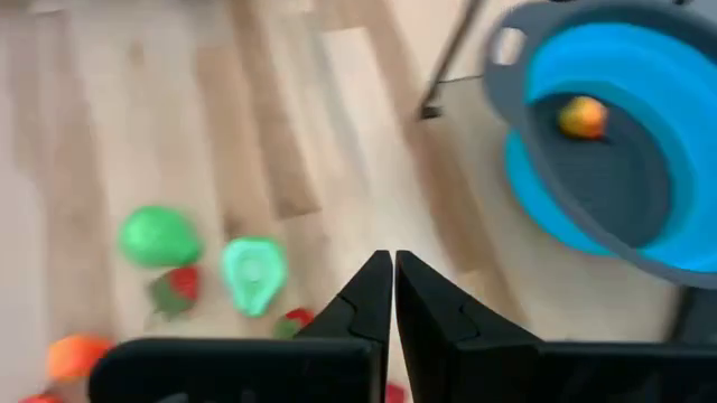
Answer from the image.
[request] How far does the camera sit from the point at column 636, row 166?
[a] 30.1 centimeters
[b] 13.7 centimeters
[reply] a
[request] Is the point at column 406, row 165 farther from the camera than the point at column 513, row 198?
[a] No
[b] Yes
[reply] b
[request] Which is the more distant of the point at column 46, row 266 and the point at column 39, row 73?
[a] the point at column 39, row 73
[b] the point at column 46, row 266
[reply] a
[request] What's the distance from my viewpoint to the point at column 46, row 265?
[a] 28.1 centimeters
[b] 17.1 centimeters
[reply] a
